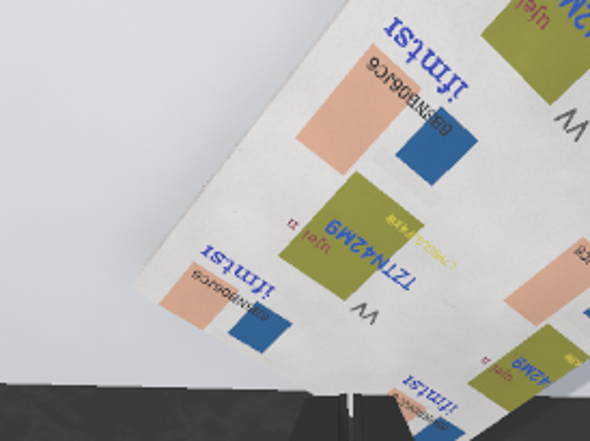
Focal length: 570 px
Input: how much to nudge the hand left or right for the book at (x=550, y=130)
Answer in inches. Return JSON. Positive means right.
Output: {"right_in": 2.3}
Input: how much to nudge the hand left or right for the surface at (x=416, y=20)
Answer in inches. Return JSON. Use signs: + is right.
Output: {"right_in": 0.8}
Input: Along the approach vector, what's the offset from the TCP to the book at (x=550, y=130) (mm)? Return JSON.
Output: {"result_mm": 87}
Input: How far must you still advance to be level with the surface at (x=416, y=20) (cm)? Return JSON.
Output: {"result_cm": 9.0}
